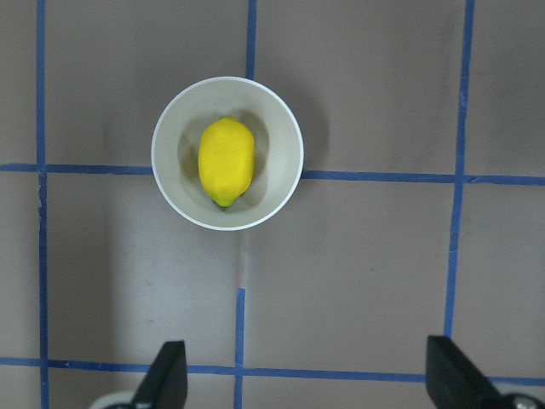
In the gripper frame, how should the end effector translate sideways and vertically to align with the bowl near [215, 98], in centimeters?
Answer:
left: 7.6 centimeters / up: 14.3 centimeters
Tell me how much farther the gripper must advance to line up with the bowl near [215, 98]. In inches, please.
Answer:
10.5 inches
